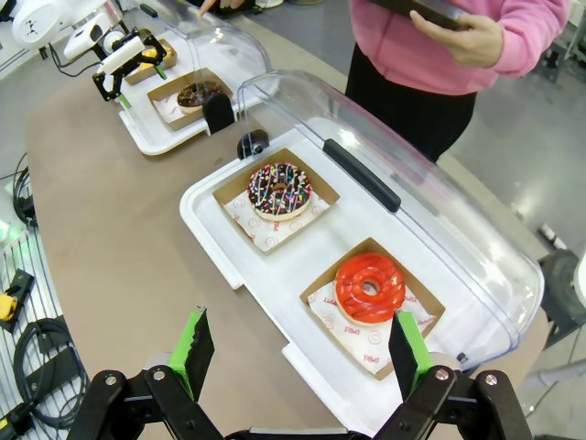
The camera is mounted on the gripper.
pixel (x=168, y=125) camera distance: 57.5 cm
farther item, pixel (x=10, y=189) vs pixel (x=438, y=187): pixel (x=10, y=189)
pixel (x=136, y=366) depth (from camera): 38.7 cm
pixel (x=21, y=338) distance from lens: 51.4 cm
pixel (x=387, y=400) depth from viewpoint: 36.0 cm
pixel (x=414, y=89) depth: 59.1 cm
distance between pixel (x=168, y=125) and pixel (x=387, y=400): 57.6 cm
